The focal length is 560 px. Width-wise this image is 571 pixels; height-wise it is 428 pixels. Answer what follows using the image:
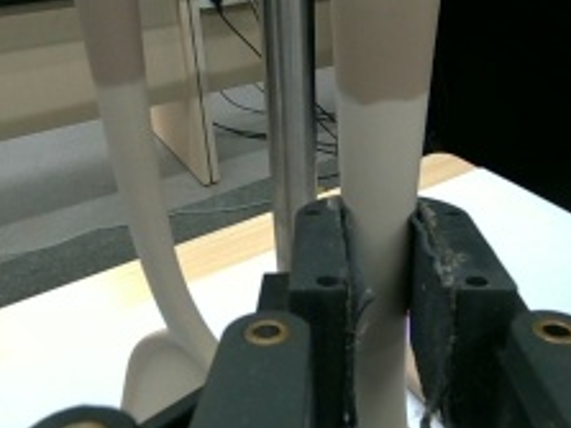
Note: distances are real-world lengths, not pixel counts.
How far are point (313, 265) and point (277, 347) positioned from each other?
18 mm

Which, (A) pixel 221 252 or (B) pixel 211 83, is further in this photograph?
(B) pixel 211 83

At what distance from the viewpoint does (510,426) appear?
0.234ft

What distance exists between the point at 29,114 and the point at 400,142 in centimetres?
150.7

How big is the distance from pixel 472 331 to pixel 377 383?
40mm

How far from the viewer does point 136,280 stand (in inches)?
20.98

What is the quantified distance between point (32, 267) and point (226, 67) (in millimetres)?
750

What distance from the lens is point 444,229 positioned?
0.302 feet

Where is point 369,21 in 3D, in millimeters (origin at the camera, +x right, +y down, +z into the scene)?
(13, -29, 82)

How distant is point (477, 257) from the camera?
3.25 inches

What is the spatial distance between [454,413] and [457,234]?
28 millimetres

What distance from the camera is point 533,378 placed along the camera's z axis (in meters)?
0.062

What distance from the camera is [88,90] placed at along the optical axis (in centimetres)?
147.4

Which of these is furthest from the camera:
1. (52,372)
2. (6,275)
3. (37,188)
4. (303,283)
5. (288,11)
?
(37,188)

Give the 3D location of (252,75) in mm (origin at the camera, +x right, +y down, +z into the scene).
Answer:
(-97, -415, 1670)

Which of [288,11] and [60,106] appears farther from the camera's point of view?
[60,106]

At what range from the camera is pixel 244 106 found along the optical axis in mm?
2212

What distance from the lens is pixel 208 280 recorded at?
0.509 metres

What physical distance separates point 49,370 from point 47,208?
138.8cm

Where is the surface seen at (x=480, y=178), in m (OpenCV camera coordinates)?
(0.233, -0.043, 0.646)

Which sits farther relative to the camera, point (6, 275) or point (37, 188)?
point (37, 188)

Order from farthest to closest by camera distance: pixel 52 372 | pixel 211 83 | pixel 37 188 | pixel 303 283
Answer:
1. pixel 37 188
2. pixel 211 83
3. pixel 52 372
4. pixel 303 283

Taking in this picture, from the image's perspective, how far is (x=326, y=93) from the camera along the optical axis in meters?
1.846
